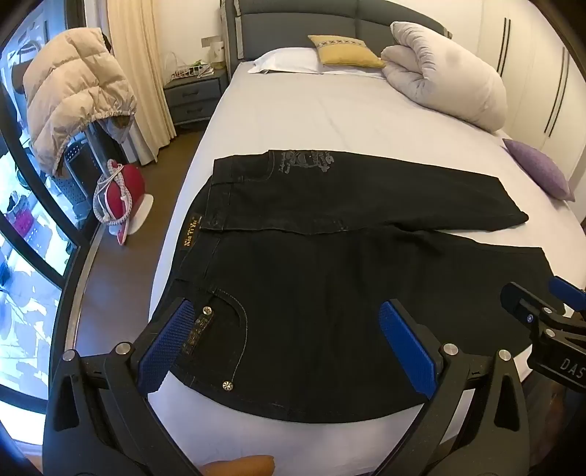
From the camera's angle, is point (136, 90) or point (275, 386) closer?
point (275, 386)

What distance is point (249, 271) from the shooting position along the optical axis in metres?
0.302

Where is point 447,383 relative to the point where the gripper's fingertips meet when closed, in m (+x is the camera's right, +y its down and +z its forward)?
(0.055, 0.014, -0.080)

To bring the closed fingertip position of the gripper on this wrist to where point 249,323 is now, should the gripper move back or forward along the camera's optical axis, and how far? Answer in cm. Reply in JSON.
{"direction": "forward", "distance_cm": 12.8}

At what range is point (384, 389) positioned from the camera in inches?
8.09

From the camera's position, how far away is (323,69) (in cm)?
118.9

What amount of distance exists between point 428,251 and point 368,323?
0.171 m

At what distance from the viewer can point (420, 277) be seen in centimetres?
29.4

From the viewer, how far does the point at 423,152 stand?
0.529 meters

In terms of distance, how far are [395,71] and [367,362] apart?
1581 millimetres

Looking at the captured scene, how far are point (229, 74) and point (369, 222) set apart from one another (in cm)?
192.1

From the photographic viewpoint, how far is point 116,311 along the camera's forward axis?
91.6 centimetres

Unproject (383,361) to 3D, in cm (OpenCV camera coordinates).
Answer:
(11.6, 14.7, 22.6)

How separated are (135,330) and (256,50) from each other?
216.3 cm

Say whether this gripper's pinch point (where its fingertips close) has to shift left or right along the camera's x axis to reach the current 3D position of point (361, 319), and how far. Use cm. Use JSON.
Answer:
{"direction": "right", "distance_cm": 9.3}

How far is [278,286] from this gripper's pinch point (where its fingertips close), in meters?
0.162

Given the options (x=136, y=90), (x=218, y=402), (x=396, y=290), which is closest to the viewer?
(x=218, y=402)

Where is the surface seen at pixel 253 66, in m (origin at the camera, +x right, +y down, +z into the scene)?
(-0.259, -1.309, 1.309)

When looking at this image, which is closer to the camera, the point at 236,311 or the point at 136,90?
the point at 236,311

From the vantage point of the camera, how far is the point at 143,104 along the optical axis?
3.949ft

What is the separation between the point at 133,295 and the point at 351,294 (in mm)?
1167

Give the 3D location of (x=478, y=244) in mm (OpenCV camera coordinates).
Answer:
(380, 8, 329)

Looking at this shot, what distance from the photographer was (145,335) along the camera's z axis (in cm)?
7.4

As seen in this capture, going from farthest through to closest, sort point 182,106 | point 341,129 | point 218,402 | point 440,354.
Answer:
point 182,106 > point 341,129 > point 218,402 > point 440,354

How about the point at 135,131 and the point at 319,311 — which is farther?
the point at 135,131

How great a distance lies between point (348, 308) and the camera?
0.270 meters

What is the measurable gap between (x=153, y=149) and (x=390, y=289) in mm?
1909
